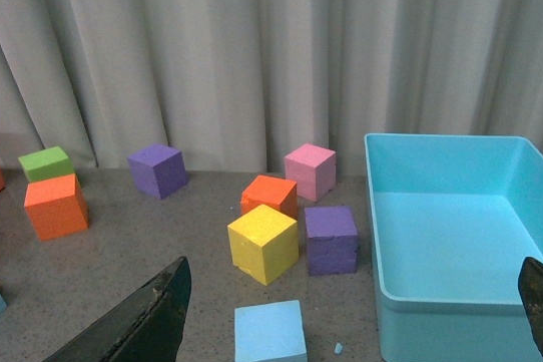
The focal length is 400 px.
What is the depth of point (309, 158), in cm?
62.3
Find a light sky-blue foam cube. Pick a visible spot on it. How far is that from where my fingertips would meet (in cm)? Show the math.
Where the fingertips would meet: at (345, 268), depth: about 10.0 cm
Light sky-blue foam cube: at (269, 334), depth: about 34.7 cm
Ahead = object depth - fingertip depth = 34.7 - 10.0 = 24.7 cm
Right of the fingertips: about -4.6 cm
Down from the fingertips: about 11.3 cm
Distance = sqrt(ahead^2 + right^2 + down^2) = sqrt(24.7^2 + (-4.6)^2 + 11.3^2) = 27.5 cm
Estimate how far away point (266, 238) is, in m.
0.447
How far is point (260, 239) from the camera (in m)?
0.445
